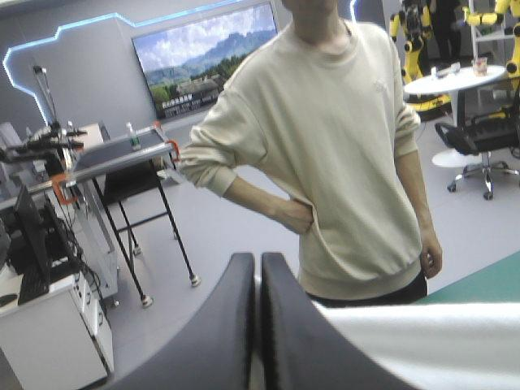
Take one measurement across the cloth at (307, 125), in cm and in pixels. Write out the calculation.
Actual span ≈ 58.9 cm
Edge pixels: (242, 63), (418, 230)
Span in pixels = √((418 − 242)² + (230 − 63)²) = 243 px
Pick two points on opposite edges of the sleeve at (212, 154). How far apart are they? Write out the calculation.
Actual span ≈ 21.8 cm
Edge pixels: (188, 179), (253, 114)
Span in pixels = √((253 − 188)² + (179 − 114)²) = 92 px
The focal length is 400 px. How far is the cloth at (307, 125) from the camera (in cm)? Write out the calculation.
Distance = focal length × actual span / span in pixels = 400 × 58.9 / 243 = 97.0 cm
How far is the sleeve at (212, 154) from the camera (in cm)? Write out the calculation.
Distance = focal length × actual span / span in pixels = 400 × 21.8 / 92 = 94.8 cm
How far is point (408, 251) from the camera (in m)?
1.009
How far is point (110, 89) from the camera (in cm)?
453.5
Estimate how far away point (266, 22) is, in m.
4.673
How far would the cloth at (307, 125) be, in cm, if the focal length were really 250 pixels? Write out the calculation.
Distance = focal length × actual span / span in pixels = 250 × 58.9 / 243 = 60.6 cm
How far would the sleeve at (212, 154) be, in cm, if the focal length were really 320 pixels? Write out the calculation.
Distance = focal length × actual span / span in pixels = 320 × 21.8 / 92 = 75.8 cm
